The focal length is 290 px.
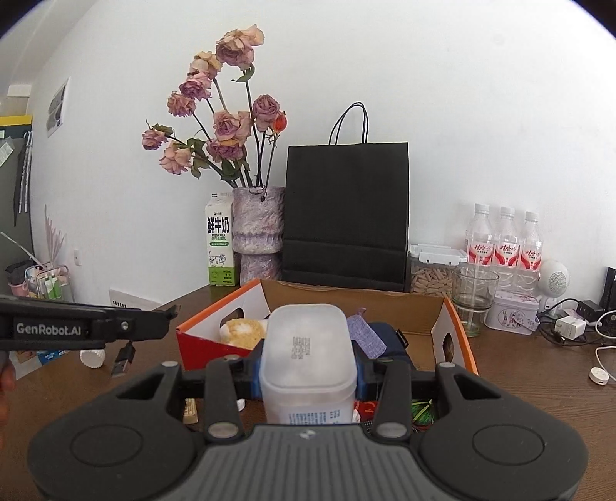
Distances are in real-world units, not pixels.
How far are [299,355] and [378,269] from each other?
45.2 cm

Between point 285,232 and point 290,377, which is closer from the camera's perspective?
point 290,377

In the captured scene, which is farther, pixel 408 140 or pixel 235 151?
pixel 408 140

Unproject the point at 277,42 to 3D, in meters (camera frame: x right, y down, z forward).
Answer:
(-0.085, -0.633, 0.574)

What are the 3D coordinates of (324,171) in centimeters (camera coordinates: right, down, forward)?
(3.0, -21.0, 53.7)

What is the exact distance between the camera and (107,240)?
3.400 feet

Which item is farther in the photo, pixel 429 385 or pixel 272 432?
pixel 429 385

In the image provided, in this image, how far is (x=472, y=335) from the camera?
0.433 meters

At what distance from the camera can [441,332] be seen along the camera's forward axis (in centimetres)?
38.7

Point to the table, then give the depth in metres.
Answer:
[539,385], 0.278 metres

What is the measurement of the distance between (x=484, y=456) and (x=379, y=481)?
2.3 cm

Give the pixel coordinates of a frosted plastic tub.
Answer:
(308, 355)

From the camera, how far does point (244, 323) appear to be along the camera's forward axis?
1.190 feet

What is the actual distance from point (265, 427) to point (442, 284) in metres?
0.512

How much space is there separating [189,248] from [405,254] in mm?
660

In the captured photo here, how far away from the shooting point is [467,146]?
0.503 meters

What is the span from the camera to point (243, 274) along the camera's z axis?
666 millimetres

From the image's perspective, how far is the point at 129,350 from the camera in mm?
162

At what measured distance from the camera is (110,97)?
853 millimetres
